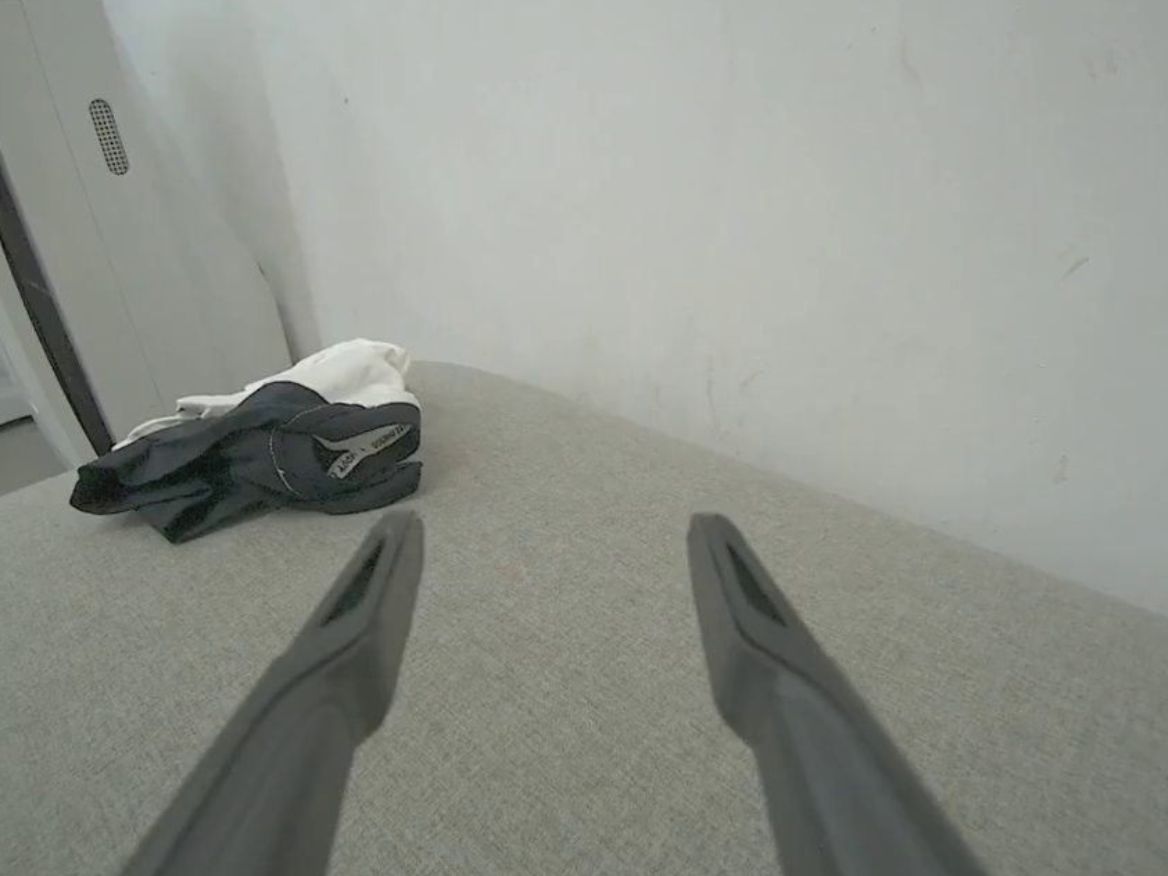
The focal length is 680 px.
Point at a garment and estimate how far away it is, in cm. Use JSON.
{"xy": [298, 443], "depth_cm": 35.7}
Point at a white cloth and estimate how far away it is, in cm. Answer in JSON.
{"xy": [354, 371], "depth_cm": 40.2}
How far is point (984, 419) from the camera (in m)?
0.456
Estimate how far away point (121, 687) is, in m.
0.273
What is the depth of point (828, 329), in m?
0.510
